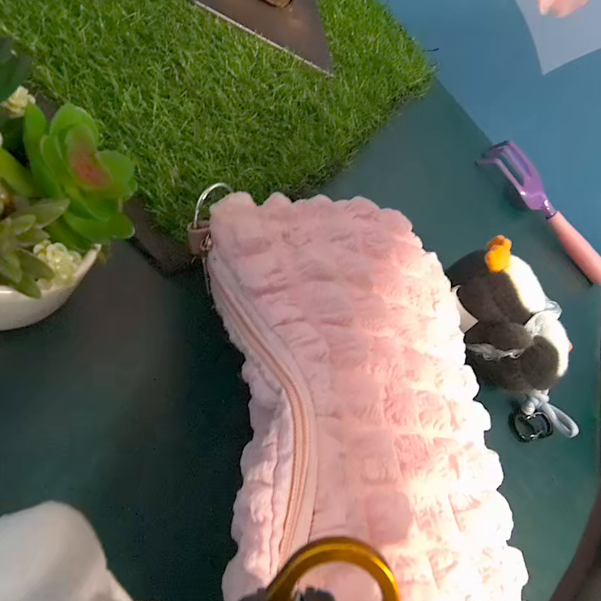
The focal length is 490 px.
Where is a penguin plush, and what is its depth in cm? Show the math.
Position in the image: (515, 334)
Endpoints: (486, 246), (532, 393)
Span in the image = √((532 - 486)² + (393 - 246)²) = 154 px
Real span ≈ 10.6 cm
Depth = focal length · real span / span in the image = 490 · 10.6 / 154 = 33.7 cm
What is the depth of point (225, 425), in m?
0.237
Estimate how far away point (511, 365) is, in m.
0.346
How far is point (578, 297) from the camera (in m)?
0.544
